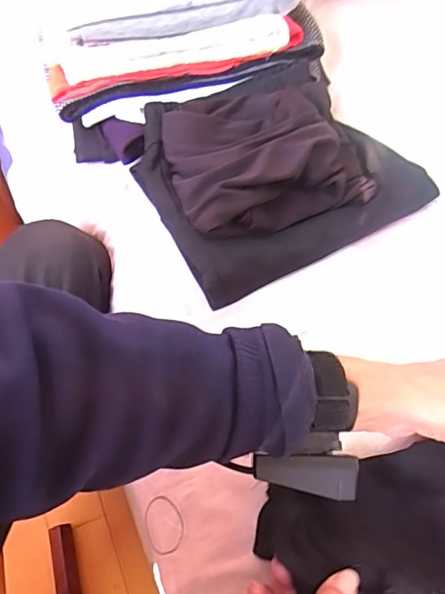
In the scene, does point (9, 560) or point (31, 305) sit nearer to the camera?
point (31, 305)

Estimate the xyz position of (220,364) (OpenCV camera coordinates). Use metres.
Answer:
(-0.001, 0.039, 0.281)

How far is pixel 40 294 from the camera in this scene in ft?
0.900

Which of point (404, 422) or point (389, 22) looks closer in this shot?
point (404, 422)

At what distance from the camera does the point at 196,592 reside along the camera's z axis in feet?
1.262

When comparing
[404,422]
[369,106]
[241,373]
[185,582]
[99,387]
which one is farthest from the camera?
[369,106]

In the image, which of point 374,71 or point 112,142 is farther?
point 374,71

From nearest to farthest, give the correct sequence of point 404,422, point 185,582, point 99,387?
point 99,387 → point 404,422 → point 185,582

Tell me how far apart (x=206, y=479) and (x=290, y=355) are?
0.521 feet

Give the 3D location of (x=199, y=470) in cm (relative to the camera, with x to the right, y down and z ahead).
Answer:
(-1.9, 14.2, 40.3)

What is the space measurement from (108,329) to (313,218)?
0.900 ft

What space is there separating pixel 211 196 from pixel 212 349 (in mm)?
202

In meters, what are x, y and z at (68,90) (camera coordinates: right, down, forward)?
(-0.166, -0.222, 0.523)

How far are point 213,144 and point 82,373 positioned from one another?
1.002ft

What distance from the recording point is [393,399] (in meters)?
0.316

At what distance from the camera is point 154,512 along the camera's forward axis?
42.3 cm

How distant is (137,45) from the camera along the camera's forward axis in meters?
0.511

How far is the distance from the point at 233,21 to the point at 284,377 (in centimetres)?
41.4

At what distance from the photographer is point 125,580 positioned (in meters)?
0.751

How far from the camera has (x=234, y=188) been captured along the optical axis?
0.440 m

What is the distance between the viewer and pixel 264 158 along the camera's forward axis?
45.8cm

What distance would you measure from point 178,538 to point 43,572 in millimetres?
425

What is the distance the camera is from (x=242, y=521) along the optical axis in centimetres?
37.7
